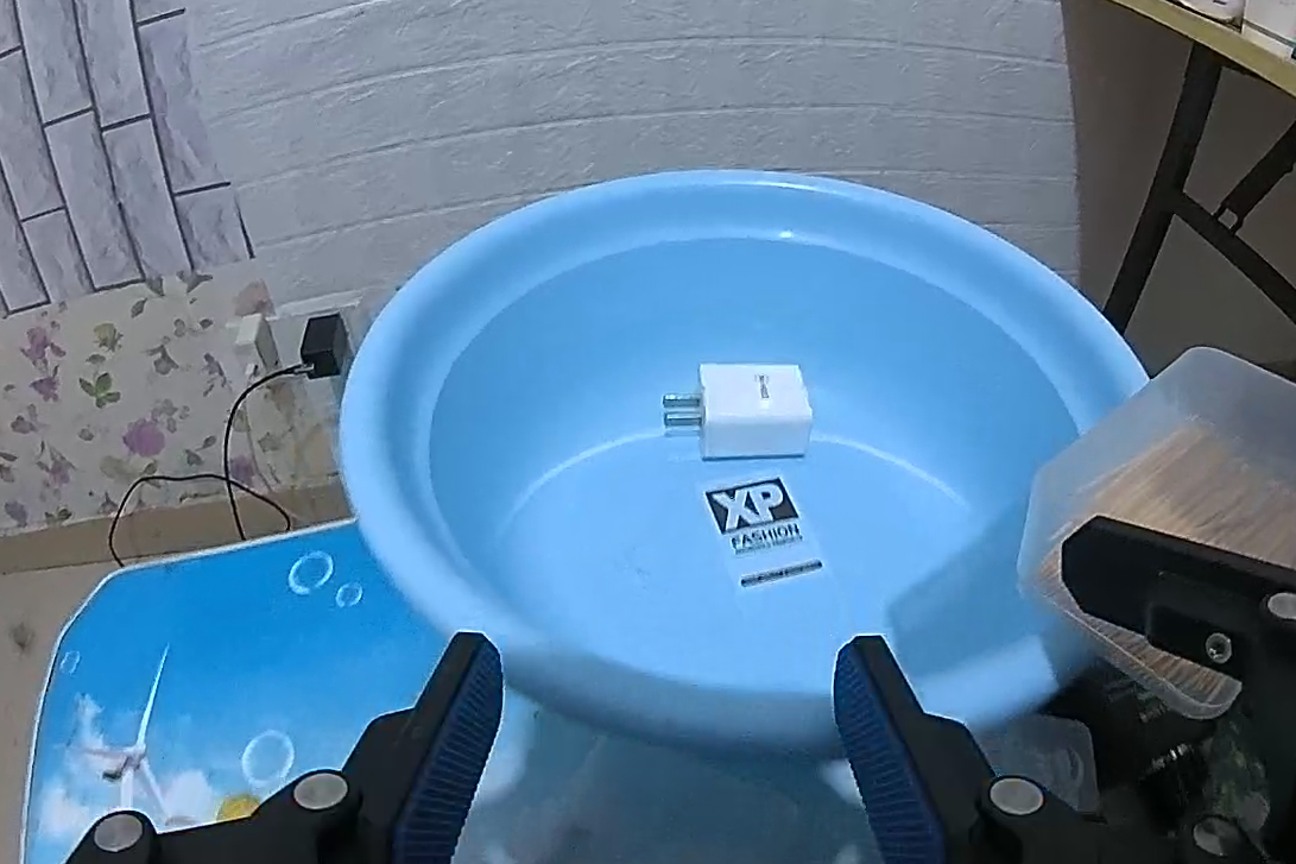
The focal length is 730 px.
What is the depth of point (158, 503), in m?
0.869
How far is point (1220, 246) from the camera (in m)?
0.623
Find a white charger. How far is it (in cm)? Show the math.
Position in the image: (748, 408)
Endpoints: (664, 411), (811, 411)
Apparent span = 811 - 664 = 147 px
Real span ~ 6.3 cm
Depth = focal length * real span / apparent span = 730 * 6.3 / 147 = 31.3 cm
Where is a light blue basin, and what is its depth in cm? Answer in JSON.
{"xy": [524, 493], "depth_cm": 27.5}
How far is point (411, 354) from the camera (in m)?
0.224
